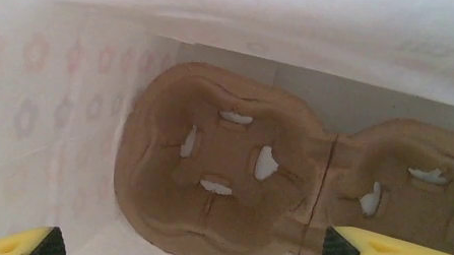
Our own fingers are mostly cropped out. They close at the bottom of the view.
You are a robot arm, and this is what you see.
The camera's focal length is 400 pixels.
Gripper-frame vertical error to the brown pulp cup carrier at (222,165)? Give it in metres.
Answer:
down by 0.080 m
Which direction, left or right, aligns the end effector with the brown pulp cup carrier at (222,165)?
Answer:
right
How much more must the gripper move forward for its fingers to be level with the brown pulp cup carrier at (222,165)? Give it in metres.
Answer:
0.145 m
